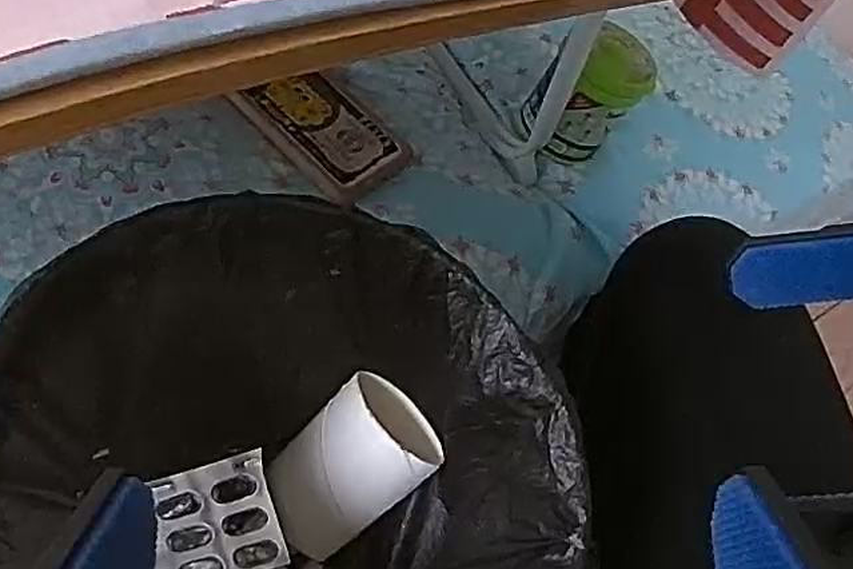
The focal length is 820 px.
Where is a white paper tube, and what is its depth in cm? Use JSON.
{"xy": [357, 461], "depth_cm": 36.2}
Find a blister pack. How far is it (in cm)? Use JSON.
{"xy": [216, 529], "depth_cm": 37.1}
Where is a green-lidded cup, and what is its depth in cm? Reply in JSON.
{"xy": [596, 99], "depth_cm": 56.0}
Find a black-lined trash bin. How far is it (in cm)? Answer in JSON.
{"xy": [523, 366], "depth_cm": 31.9}
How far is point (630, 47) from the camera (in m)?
0.573
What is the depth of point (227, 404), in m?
0.370
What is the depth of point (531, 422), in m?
0.320
